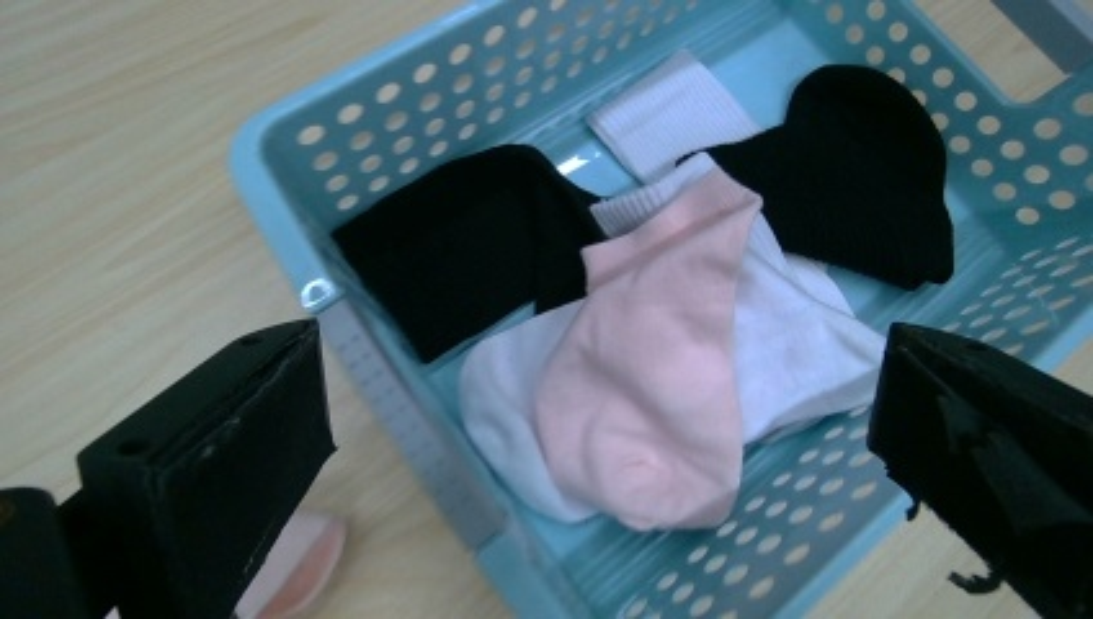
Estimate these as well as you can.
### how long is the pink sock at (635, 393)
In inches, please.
It's about 4.6 in long.

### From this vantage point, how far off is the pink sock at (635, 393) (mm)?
About 208 mm from the camera.

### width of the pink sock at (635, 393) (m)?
About 0.063 m, judging by the image.

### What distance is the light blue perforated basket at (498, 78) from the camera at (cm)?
It's roughly 22.7 cm from the lens.

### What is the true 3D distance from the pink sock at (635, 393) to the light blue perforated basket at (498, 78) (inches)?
I get 5.4 in.

